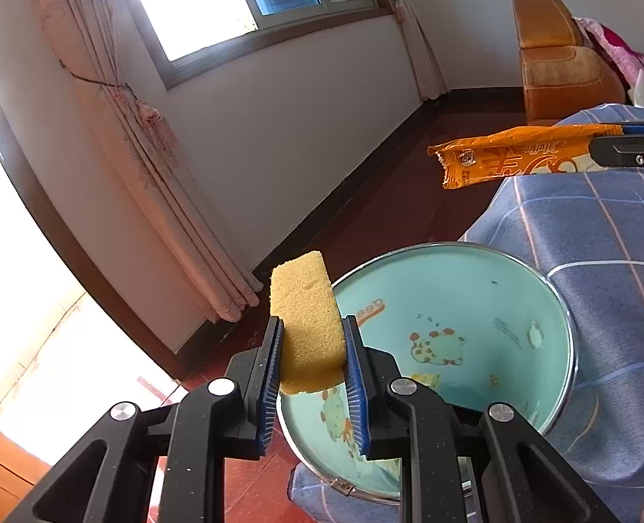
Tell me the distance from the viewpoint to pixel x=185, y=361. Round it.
42 in

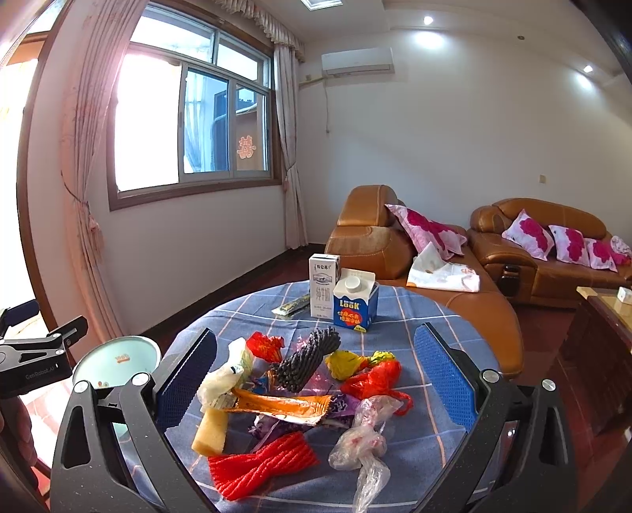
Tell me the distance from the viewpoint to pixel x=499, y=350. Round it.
25 in

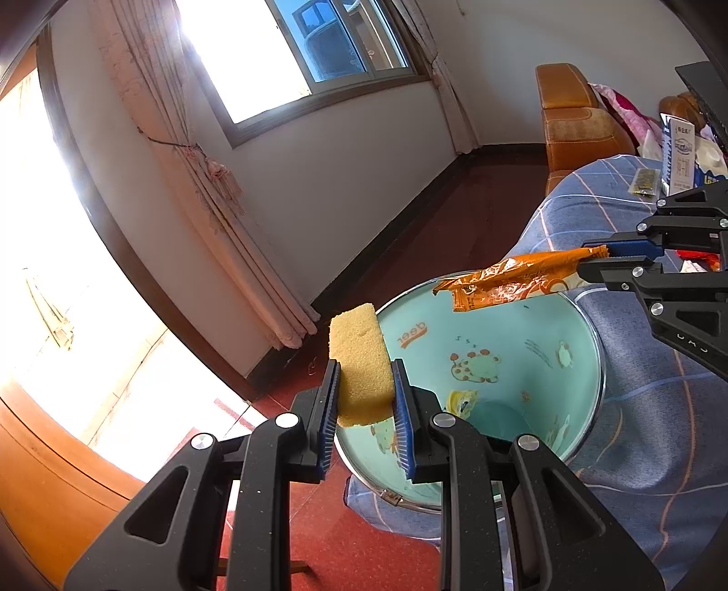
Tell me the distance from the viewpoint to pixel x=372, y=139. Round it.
55 in

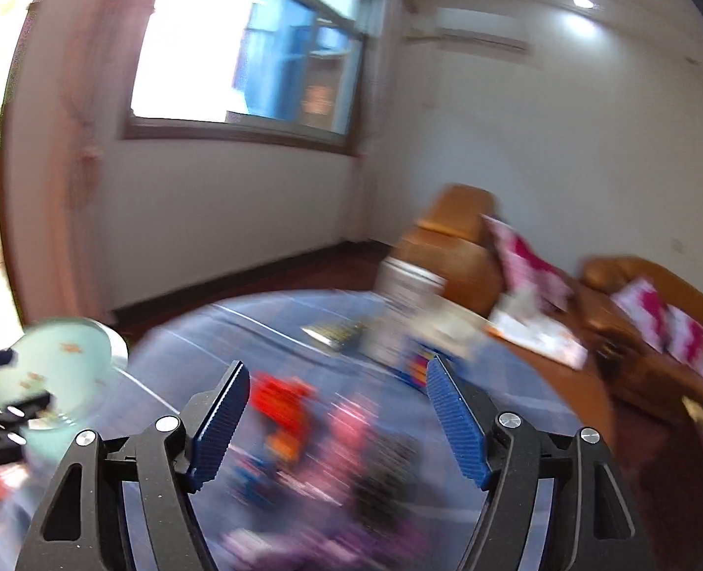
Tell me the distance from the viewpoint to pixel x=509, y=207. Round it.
87 in

